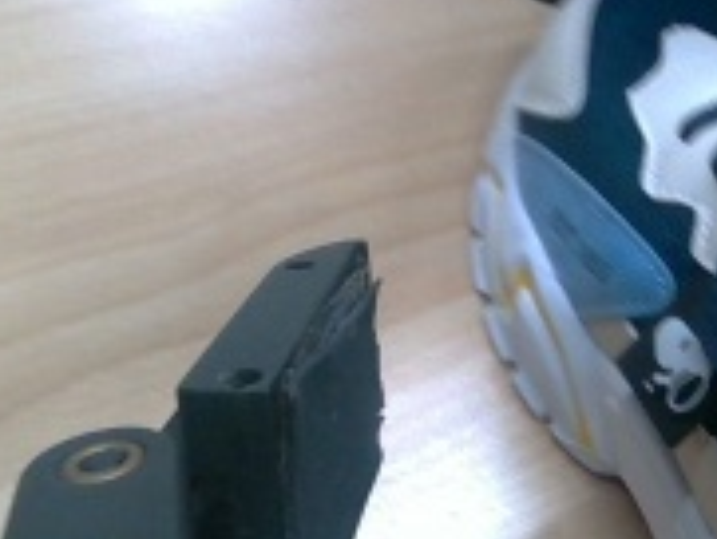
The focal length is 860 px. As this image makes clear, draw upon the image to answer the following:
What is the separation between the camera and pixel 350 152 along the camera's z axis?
0.735 feet

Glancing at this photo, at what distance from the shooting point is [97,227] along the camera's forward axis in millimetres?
206

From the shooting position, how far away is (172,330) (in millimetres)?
191

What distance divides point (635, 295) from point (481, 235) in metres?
0.054

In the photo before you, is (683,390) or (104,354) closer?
(683,390)

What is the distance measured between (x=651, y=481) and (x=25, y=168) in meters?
0.154

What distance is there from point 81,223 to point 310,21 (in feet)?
0.291

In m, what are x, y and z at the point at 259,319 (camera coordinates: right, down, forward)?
(-0.009, 0.005, 0.088)

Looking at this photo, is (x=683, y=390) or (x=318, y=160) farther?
(x=318, y=160)

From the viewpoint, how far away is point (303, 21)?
0.252 metres

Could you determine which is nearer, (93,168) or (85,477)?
(85,477)

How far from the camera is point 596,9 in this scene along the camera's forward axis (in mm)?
188

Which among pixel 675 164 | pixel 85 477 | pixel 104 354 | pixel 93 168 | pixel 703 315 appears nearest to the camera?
pixel 85 477

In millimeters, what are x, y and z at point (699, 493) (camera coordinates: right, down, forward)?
(57, 37, 134)

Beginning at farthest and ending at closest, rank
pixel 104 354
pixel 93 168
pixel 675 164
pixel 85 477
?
pixel 93 168 > pixel 104 354 > pixel 675 164 > pixel 85 477

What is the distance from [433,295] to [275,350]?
4.76 inches

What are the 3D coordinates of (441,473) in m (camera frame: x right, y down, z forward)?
(0.017, 0.042, 0.174)

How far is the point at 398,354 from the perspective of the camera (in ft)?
0.624

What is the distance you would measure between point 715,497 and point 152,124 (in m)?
0.159

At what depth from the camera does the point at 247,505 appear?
0.078 m

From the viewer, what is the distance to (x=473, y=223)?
205 millimetres

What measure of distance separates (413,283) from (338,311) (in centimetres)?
11.0

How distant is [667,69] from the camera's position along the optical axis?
181mm
